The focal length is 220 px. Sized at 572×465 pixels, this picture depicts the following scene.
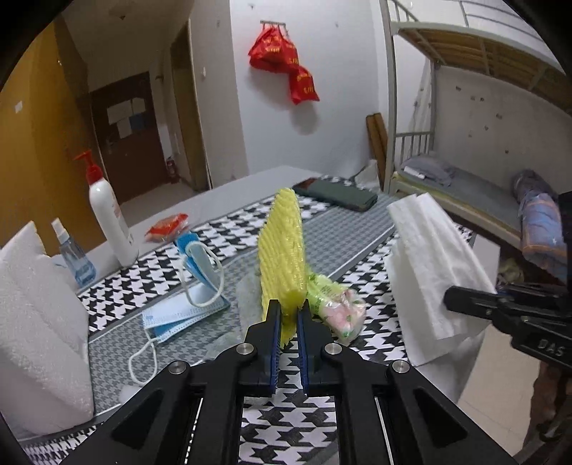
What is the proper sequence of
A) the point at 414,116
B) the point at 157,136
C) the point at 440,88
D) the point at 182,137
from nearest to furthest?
the point at 440,88
the point at 414,116
the point at 182,137
the point at 157,136

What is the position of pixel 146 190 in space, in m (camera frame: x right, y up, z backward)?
(-2.397, 0.994, -3.098)

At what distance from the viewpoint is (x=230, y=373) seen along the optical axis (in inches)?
2.58

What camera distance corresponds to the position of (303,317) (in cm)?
10.0

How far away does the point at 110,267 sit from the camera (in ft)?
0.975

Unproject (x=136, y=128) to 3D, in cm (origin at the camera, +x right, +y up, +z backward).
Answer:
(-239.7, 191.6, -248.9)

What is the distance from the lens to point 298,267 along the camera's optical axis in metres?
0.110

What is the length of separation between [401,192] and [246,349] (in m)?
1.462

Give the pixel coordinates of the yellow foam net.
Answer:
(282, 258)

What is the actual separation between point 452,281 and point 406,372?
107 millimetres

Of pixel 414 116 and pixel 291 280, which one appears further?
pixel 414 116

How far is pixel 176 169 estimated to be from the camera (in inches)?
123.41

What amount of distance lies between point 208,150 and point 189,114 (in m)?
0.911

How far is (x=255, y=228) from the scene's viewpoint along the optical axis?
13.77 inches

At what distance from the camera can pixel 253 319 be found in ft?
0.632

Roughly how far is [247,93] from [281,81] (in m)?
0.272

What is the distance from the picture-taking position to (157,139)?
281.5 centimetres

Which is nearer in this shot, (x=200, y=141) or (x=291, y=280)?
(x=291, y=280)
